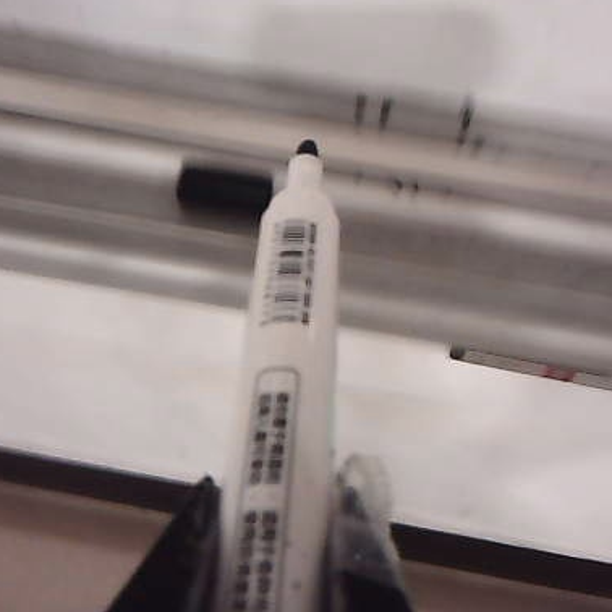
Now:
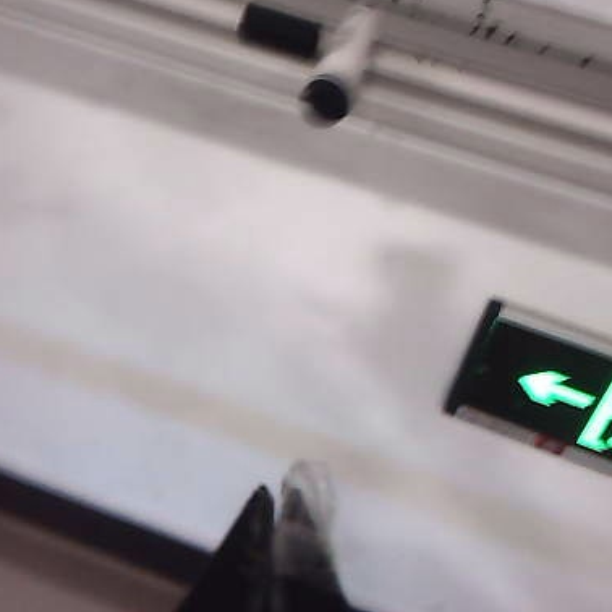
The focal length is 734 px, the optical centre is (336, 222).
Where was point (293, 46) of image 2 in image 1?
[247, 210]
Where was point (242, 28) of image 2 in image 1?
[180, 195]
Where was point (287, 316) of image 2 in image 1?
hidden
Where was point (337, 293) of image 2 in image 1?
hidden
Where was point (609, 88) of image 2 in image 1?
out of view
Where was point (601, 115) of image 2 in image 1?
out of view
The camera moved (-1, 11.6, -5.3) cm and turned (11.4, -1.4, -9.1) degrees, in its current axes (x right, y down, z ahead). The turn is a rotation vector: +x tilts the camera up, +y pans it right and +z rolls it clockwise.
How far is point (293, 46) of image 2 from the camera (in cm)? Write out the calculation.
Match in image 1: (247, 210)
Lens distortion: small
Corrected for the turn = (247, 210) rotated by (-11.4, 1.4, 9.1) degrees = (255, 344)
Shift in y = 344 - 46 = 298 px
Pixels from centre = 344 - 222 = 122 px
Depth = (focal length · move down - pixels from centre · move ahead) / shift = (734 · 11.6 - 122 · (-5.3)) / 298 = (8514.4 - (-646.6)) / 298 = 9161 / 298 = 30.7 cm
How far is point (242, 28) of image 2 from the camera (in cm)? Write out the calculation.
Match in image 1: (180, 195)
Lens distortion: small
Corrected for the turn = (180, 195) rotated by (-11.4, 1.4, 9.1) degrees = (192, 318)
Shift in y = 318 - 28 = 290 px
Pixels from centre = 318 - 222 = 96 px
Depth = (focal length · move down - pixels from centre · move ahead) / shift = (734 · 11.6 - 96 · (-5.3)) / 290 = (8514.4 - (-508.8)) / 290 = 9023.2 / 290 = 31.1 cm
